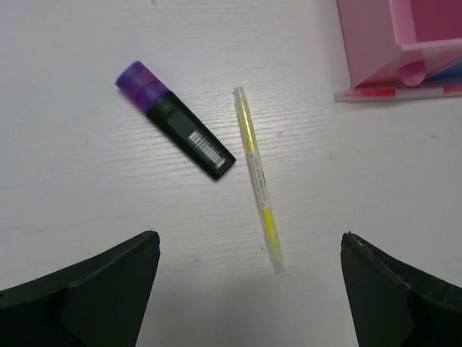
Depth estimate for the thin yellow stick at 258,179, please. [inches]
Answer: approximately 10.6 in
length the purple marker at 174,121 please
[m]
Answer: approximately 0.106 m
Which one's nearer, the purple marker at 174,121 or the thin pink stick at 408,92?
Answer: the purple marker
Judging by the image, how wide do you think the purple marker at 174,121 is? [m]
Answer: approximately 0.026 m
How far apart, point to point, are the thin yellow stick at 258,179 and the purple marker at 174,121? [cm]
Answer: approximately 7.9 cm
